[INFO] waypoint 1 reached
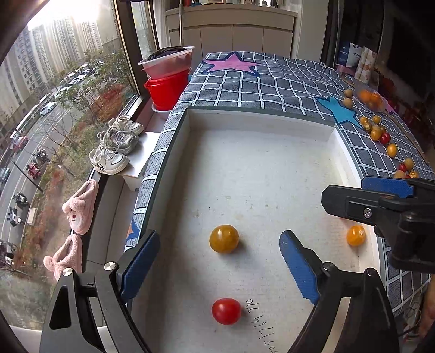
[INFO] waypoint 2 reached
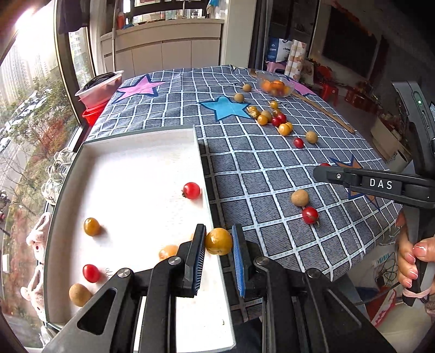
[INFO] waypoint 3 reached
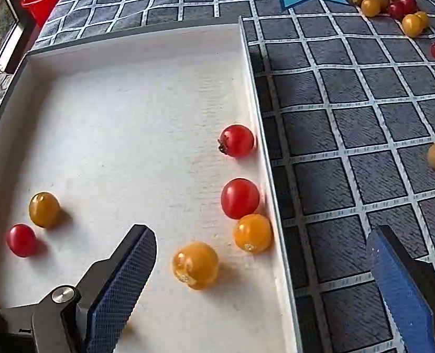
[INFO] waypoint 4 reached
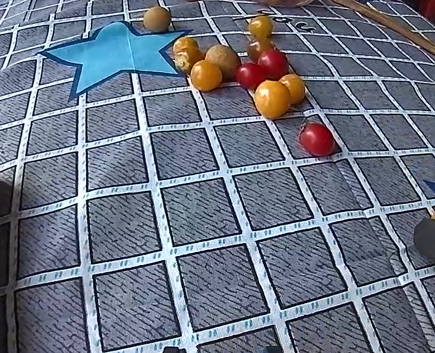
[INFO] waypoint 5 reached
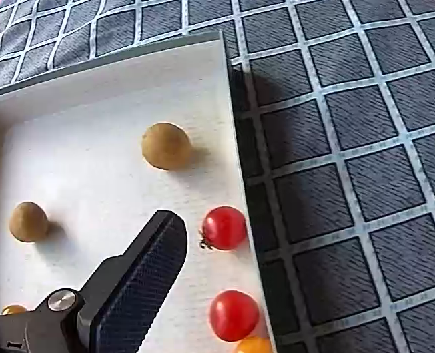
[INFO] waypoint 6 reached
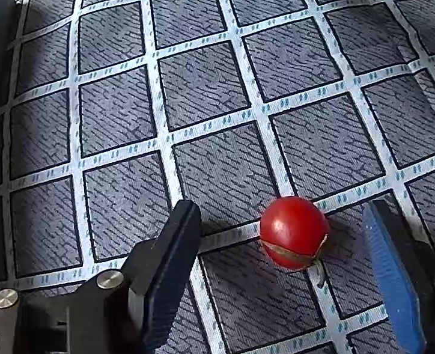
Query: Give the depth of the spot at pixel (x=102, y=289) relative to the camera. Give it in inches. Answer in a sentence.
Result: Seen from the camera, the spot at pixel (x=102, y=289) lies at a depth of 3.3in.
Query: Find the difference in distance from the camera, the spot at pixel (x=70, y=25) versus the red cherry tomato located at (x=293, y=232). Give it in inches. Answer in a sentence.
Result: The front-to-back separation from the red cherry tomato located at (x=293, y=232) back to the spot at pixel (x=70, y=25) is 2.5in.
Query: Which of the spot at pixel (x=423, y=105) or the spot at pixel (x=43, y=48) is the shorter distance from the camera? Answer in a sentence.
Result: In the comparison between the spot at pixel (x=423, y=105) and the spot at pixel (x=43, y=48), the closer to the camera is the spot at pixel (x=423, y=105).
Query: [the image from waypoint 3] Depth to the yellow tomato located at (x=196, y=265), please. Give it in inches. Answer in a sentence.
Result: Looking through the camera, the yellow tomato located at (x=196, y=265) is about 6.2in away.
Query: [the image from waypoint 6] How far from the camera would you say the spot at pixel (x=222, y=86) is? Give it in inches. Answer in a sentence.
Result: Relative to the camera, the spot at pixel (x=222, y=86) sits at a depth of 5.9in.
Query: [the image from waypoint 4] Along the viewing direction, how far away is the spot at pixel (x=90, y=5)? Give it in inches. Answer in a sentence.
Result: Seen from the camera, the spot at pixel (x=90, y=5) lies at a depth of 14.2in.
